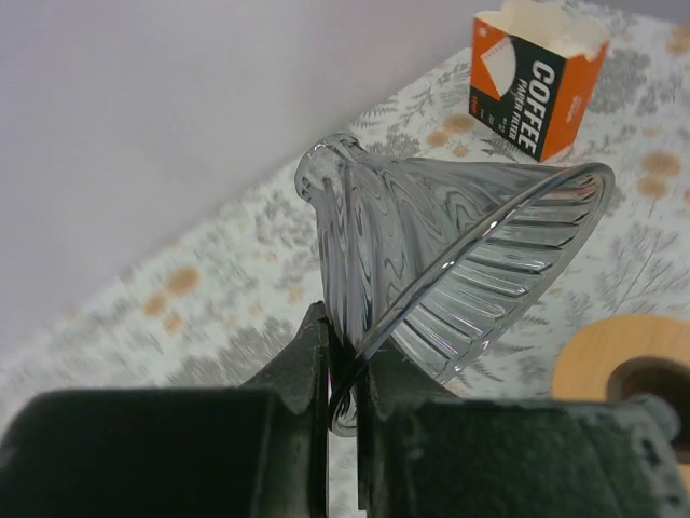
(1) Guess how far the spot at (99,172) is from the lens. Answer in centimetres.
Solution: Maybe 43.4 cm.
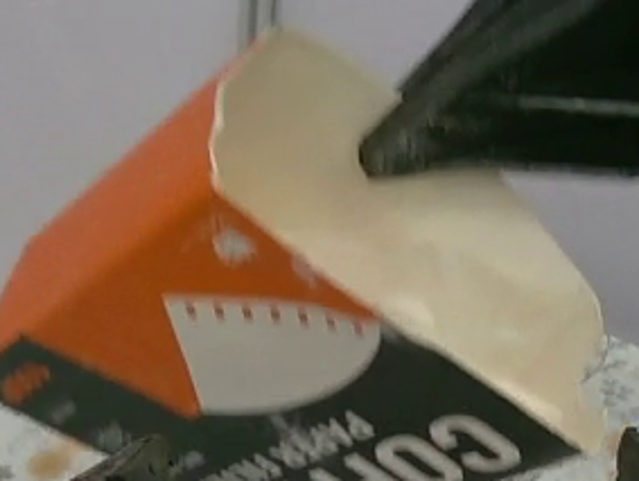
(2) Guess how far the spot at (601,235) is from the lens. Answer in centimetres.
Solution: Maybe 82.2 cm.
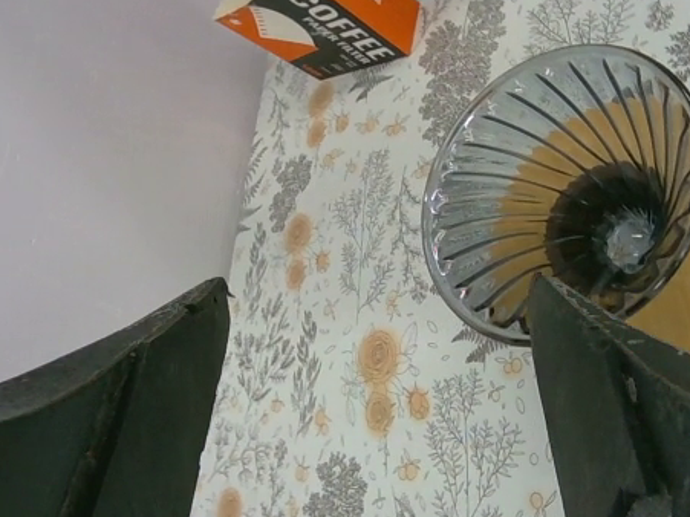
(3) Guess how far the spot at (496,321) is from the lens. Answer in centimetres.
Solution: Maybe 20.9 cm.
